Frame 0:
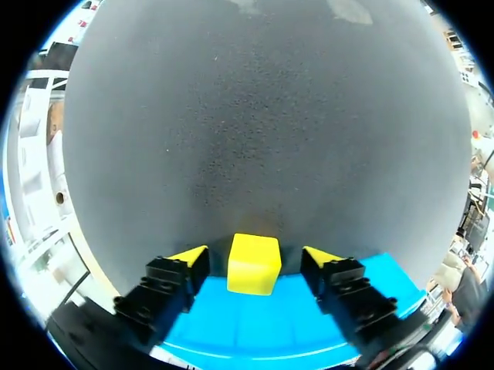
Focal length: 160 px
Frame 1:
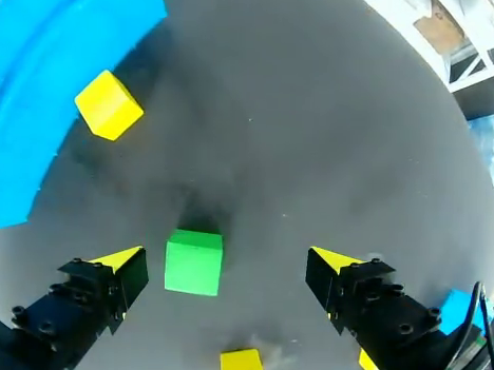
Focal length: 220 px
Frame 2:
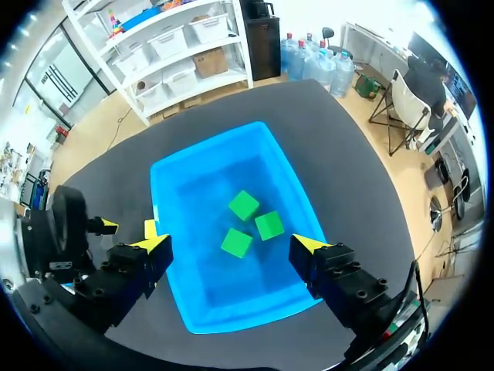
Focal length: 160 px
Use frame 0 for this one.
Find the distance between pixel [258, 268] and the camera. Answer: approx. 85 millimetres
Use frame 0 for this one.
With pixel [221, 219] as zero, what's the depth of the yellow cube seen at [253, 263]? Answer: approx. -21 millimetres
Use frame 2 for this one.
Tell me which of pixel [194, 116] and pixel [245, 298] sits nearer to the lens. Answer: pixel [245, 298]
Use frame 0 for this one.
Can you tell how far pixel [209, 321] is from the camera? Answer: approx. 76 millimetres
